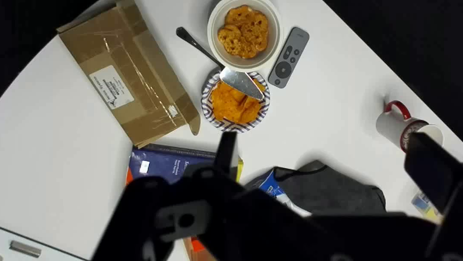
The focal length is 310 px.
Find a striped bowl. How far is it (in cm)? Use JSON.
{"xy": [225, 124], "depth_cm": 70.9}
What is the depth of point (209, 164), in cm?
70.1
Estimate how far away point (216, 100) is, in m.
0.696
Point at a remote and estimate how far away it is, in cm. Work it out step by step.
Position in the image: (298, 38)
Edge pixels: (274, 85), (302, 30)
Size in the image = sqrt((302 - 274)^2 + (85 - 30)^2) = 62 px
Actual size ≈ 13.9 cm
Depth = focal length * actual size / size in the image = 310 * 13.9 / 62 = 69.5 cm
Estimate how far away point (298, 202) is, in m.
0.826
